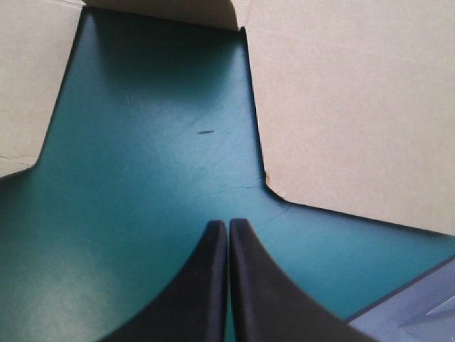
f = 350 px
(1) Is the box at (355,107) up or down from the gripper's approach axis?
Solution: up
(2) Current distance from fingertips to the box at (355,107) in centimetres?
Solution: 13.9cm
